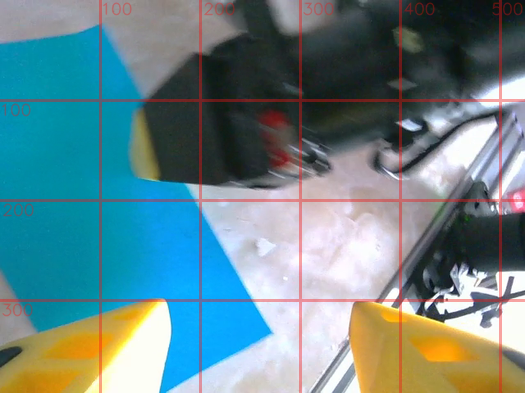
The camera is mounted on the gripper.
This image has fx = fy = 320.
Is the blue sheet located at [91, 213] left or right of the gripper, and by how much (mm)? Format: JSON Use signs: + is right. {"right_mm": -89}
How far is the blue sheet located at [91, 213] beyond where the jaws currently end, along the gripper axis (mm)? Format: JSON {"result_mm": 79}
